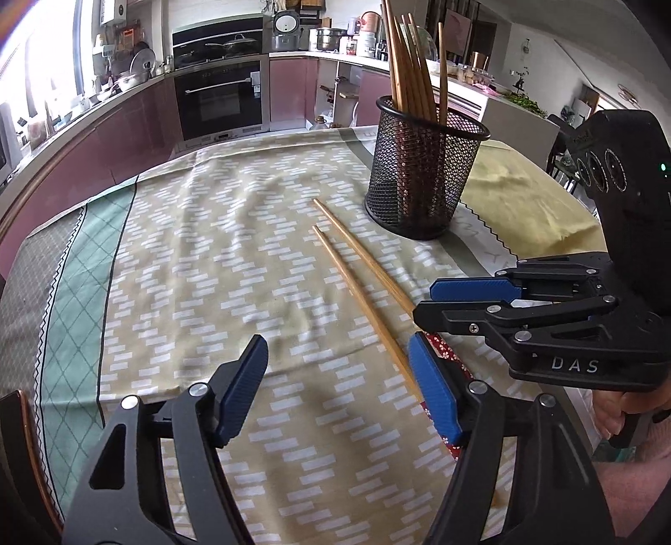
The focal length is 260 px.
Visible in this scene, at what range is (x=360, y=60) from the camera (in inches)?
40.37

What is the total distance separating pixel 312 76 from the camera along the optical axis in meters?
1.73

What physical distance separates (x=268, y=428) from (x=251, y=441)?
11 mm

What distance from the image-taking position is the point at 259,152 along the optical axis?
0.28m

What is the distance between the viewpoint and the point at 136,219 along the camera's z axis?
0.20m

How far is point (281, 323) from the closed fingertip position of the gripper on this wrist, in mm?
37

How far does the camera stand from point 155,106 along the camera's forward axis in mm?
1262

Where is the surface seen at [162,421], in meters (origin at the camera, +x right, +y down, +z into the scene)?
(-0.056, 0.048, 0.058)

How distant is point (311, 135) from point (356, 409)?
1.033ft

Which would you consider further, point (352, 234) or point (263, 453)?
point (352, 234)

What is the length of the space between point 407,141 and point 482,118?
0.68 meters

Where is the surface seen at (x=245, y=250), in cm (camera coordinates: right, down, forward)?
(-6.8, -1.5, 17.9)

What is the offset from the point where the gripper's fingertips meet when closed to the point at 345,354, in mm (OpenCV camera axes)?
(4, 11, 6)

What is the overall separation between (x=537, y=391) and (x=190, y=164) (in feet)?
1.30

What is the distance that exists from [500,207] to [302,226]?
9.03 inches

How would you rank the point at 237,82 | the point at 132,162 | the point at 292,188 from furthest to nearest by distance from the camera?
the point at 237,82 → the point at 132,162 → the point at 292,188

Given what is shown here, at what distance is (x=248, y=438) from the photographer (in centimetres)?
10.1

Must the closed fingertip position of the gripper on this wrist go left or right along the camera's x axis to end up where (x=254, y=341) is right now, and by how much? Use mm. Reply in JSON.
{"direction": "left", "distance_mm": 37}

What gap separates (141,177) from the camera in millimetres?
229

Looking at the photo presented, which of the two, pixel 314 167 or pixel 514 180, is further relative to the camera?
pixel 514 180

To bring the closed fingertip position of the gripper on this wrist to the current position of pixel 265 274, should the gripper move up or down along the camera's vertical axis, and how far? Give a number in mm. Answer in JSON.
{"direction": "up", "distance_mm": 32}

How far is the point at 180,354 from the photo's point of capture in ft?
0.40

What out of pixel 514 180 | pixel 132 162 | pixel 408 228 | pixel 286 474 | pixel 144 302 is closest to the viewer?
pixel 286 474

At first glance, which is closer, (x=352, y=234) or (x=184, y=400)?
(x=184, y=400)

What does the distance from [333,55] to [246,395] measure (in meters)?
1.85

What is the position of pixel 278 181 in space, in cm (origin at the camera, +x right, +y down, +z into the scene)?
(-5.9, -8.8, 24.0)

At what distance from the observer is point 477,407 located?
6.4 cm
